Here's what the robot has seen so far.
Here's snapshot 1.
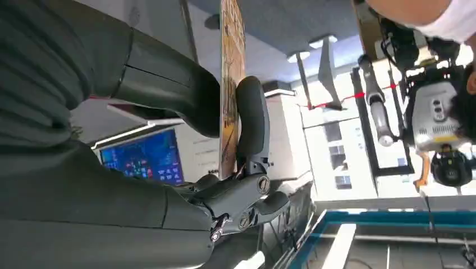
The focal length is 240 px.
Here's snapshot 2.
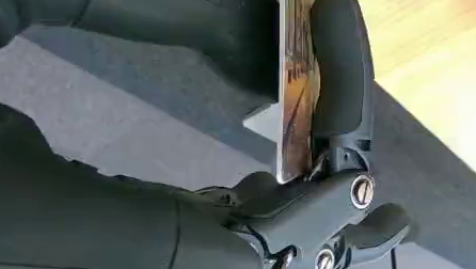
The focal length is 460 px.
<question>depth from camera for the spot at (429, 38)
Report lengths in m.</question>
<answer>0.24 m</answer>
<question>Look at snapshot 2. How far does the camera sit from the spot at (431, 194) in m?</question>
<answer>1.89 m</answer>
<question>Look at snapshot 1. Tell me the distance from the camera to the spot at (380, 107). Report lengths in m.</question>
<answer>1.51 m</answer>
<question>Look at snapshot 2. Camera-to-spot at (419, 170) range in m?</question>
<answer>1.75 m</answer>
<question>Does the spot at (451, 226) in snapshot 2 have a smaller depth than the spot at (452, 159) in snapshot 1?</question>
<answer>no</answer>
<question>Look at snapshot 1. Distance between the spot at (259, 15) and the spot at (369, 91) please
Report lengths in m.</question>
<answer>1.23 m</answer>
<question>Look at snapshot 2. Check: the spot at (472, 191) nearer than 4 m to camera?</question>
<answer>yes</answer>
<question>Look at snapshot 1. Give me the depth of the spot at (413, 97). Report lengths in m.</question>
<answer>1.39 m</answer>
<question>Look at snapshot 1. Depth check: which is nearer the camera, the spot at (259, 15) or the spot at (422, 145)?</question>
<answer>the spot at (422, 145)</answer>
